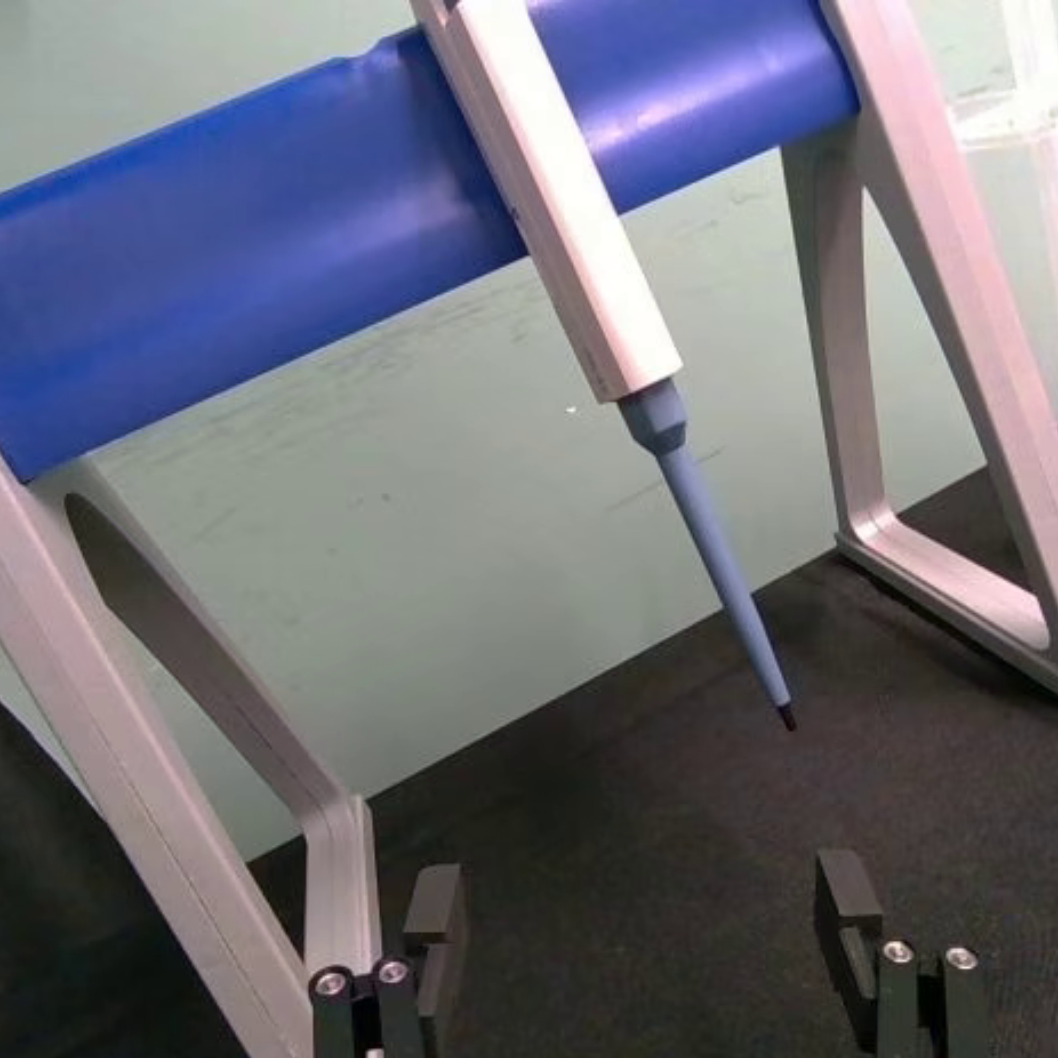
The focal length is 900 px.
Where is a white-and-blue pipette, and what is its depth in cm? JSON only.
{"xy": [567, 218], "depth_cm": 22.0}
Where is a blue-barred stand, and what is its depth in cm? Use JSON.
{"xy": [215, 254], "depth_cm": 23.3}
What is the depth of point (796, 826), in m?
0.307
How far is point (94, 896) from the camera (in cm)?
60.6
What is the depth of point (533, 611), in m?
0.746
